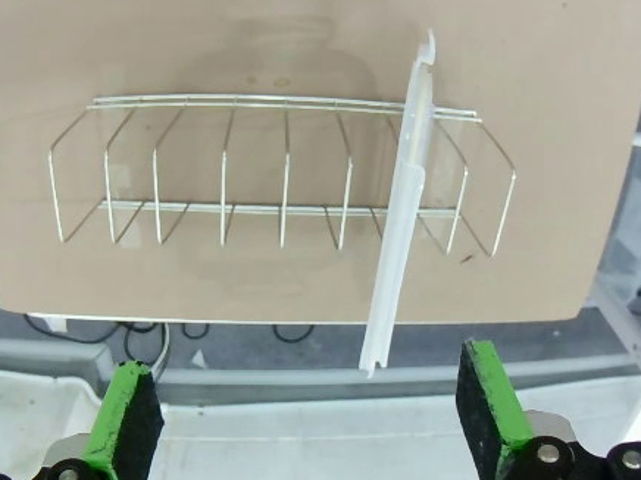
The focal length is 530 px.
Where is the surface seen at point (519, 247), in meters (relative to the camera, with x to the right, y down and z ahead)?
(0.183, 0.006, 0.469)

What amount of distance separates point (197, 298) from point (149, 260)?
0.185 ft

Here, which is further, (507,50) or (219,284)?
(219,284)

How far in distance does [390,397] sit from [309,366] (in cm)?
29.4

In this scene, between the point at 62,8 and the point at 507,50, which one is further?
the point at 507,50

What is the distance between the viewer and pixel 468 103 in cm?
40.2

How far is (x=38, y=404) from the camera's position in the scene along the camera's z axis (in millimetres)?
1462

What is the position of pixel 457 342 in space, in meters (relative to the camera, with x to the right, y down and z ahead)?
(0.453, 0.338, 1.702)

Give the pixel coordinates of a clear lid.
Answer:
[397,210]

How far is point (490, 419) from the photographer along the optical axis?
105 mm

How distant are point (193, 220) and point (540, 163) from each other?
11.74 inches

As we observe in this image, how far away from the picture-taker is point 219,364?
1.70m

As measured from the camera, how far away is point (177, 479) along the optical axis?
1.39m

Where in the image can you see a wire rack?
(278, 173)

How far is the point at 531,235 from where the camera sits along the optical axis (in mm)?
464

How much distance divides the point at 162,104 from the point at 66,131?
85 mm

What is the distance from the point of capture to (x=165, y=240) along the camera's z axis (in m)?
0.44

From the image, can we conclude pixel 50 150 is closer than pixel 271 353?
Yes

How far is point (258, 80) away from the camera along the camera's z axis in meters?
0.38
